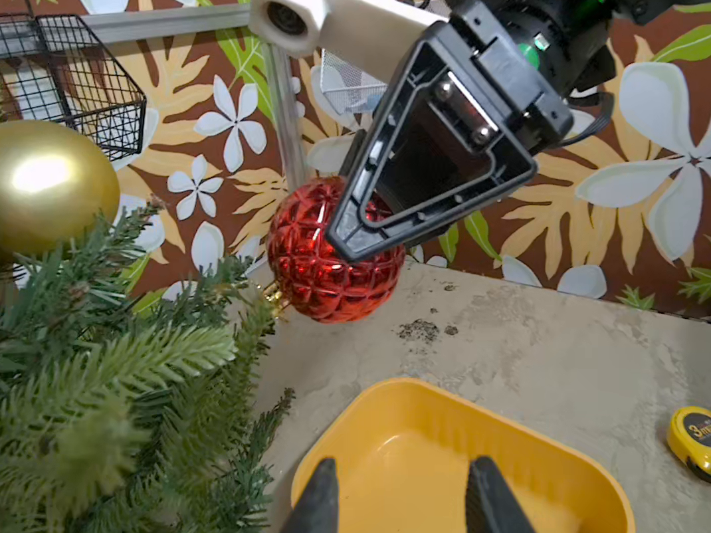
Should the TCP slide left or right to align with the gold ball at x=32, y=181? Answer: left
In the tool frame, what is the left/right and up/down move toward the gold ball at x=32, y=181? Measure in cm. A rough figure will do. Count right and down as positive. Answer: (-14, -3)
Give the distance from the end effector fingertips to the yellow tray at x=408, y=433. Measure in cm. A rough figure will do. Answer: 39
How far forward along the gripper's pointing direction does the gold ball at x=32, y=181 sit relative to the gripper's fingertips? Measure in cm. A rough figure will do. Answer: 10
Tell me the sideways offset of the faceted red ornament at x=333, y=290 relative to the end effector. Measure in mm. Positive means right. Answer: -25
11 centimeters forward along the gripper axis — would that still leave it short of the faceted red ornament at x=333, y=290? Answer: no
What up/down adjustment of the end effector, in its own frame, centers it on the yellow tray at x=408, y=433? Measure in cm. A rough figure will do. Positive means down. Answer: 29
